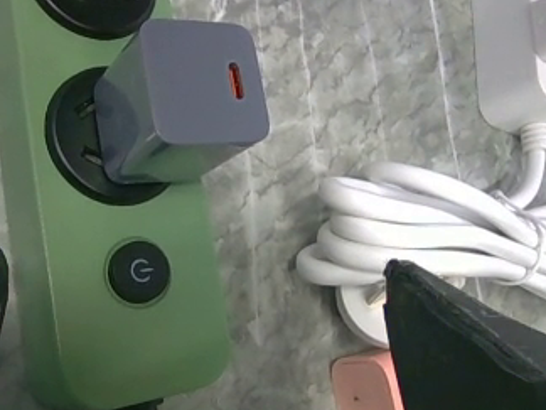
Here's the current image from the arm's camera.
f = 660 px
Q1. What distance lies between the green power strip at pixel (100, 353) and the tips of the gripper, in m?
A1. That's about 0.030 m.

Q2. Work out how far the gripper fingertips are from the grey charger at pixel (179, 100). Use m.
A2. It measures 0.039 m.

